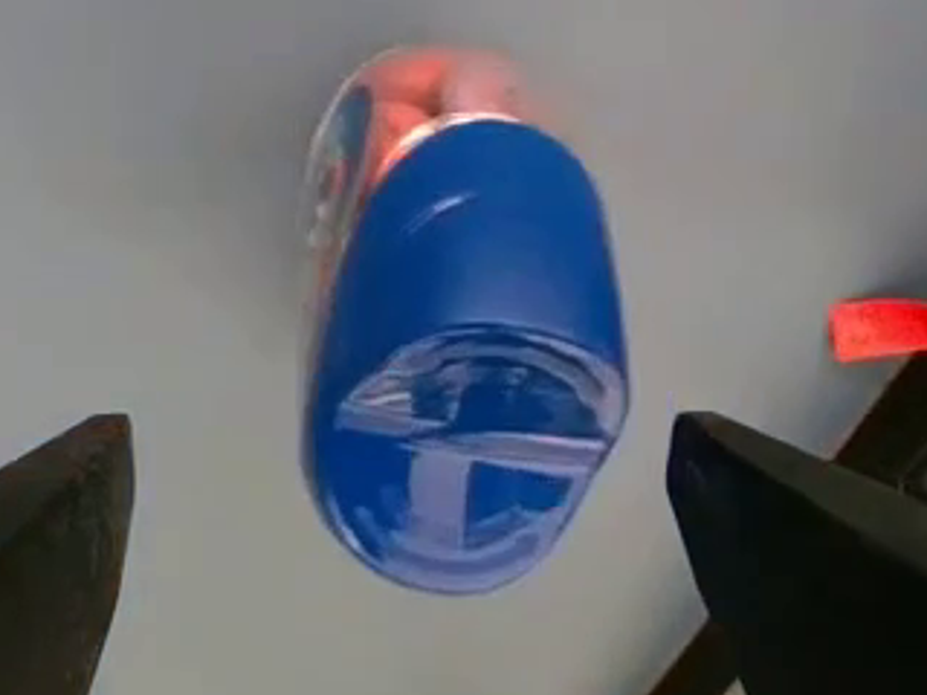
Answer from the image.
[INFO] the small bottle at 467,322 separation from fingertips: 1.8 cm
